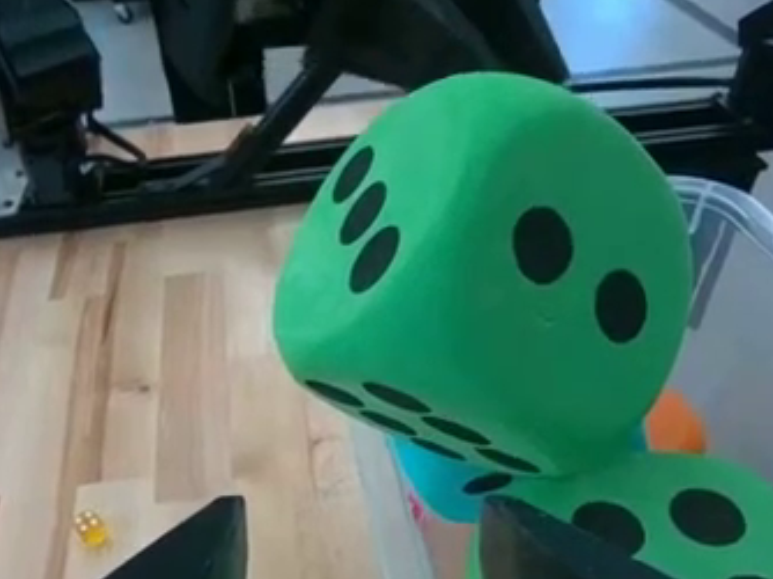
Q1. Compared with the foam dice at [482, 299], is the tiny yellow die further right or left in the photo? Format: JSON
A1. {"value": "left"}

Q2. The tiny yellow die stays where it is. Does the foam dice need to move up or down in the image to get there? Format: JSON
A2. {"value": "down"}

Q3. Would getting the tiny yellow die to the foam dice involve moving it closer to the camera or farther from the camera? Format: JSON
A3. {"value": "closer"}

